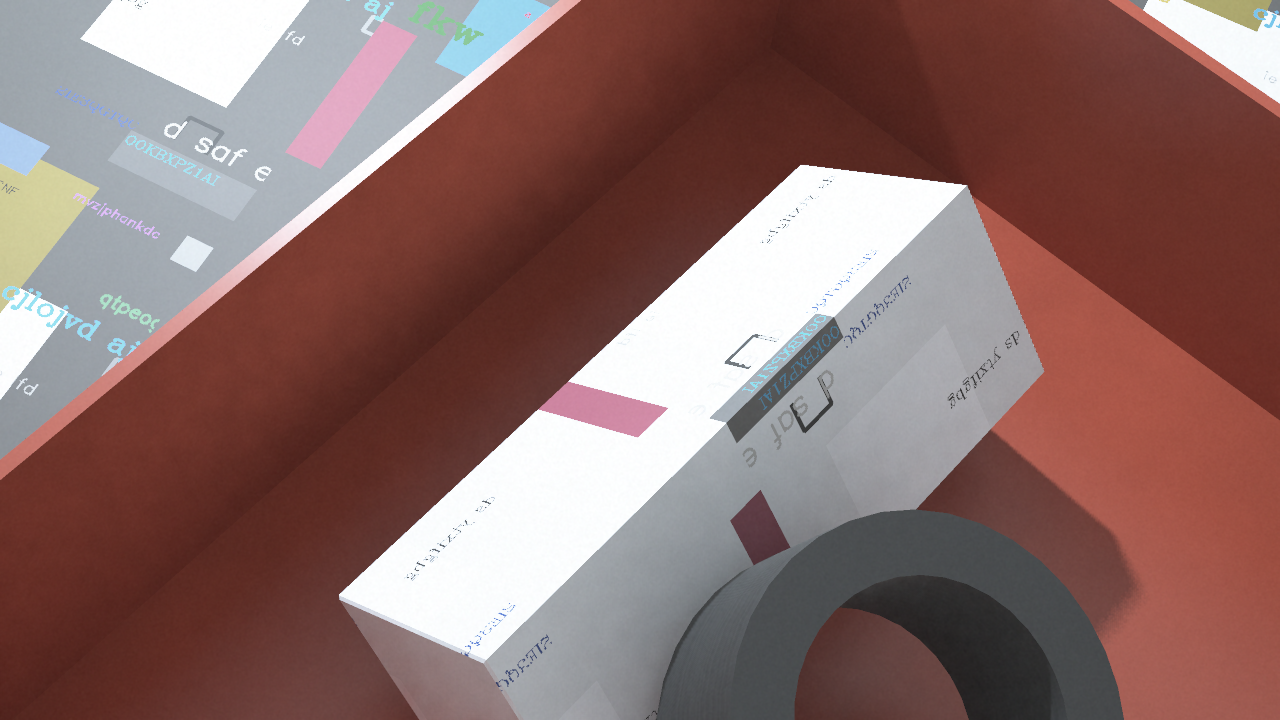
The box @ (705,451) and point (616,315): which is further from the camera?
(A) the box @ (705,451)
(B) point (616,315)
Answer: (B)
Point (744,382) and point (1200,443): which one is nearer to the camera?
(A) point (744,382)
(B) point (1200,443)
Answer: (A)
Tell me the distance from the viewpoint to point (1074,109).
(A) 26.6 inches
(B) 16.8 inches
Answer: (A)
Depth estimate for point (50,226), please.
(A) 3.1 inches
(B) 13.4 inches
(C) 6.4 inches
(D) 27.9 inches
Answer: (D)
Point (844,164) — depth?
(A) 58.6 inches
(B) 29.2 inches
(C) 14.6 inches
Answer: (B)
